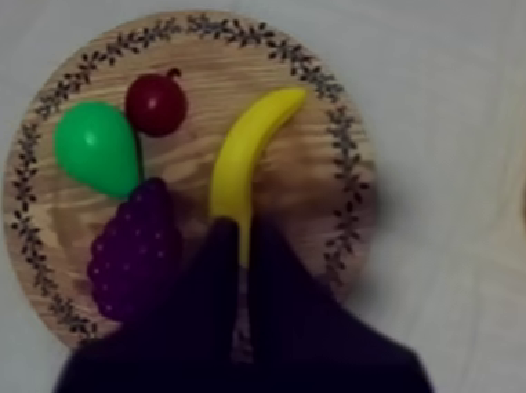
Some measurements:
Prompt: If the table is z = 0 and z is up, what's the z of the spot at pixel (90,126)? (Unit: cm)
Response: 5.7cm

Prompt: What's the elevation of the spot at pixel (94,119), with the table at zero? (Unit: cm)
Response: 5.6cm

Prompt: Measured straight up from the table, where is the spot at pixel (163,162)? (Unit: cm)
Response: 0.0cm

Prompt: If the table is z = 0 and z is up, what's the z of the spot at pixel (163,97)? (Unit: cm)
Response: 4.0cm

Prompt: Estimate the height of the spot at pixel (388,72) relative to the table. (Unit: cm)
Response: 0.0cm

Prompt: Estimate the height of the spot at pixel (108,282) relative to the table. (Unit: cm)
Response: 4.3cm

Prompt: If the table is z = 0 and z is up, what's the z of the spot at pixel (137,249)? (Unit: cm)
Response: 4.6cm

